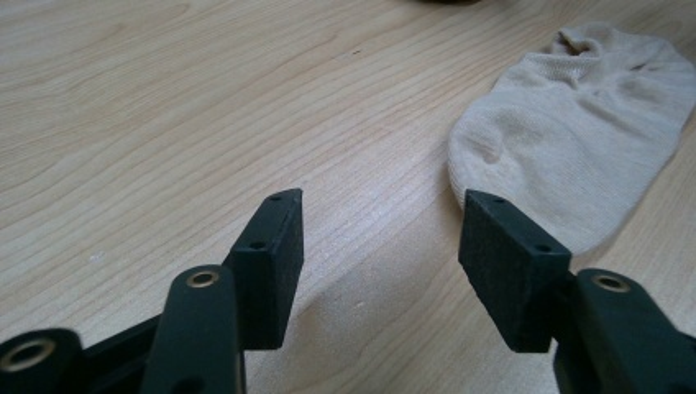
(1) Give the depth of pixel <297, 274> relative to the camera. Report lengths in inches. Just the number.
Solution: 4
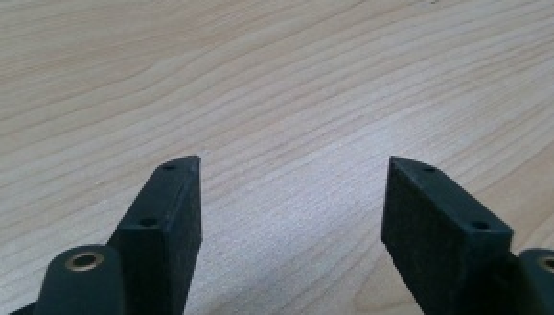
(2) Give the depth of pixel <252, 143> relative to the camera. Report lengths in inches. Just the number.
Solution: 6
